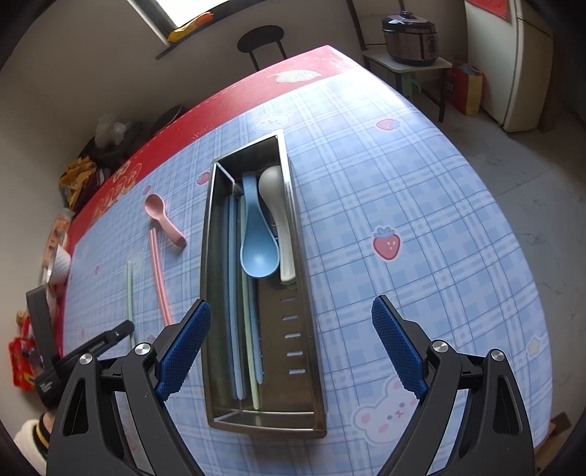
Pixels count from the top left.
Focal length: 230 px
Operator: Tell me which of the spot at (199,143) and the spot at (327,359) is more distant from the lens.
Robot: the spot at (199,143)
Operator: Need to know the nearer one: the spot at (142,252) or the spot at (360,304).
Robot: The spot at (360,304).
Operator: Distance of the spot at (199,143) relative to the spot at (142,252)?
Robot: About 22.7 cm, straight-line.
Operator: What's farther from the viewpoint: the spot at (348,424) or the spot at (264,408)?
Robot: Probably the spot at (264,408).
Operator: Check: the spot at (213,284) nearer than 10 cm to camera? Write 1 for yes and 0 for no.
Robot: 0
